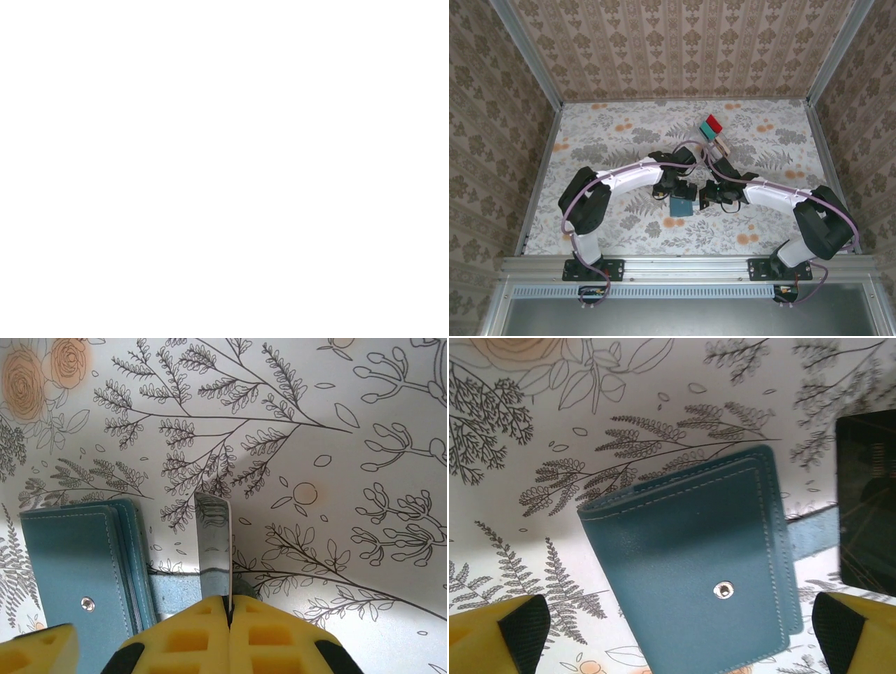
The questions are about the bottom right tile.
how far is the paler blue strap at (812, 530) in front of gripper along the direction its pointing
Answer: Around 0.044 meters forward.
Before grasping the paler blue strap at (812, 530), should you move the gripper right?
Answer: yes
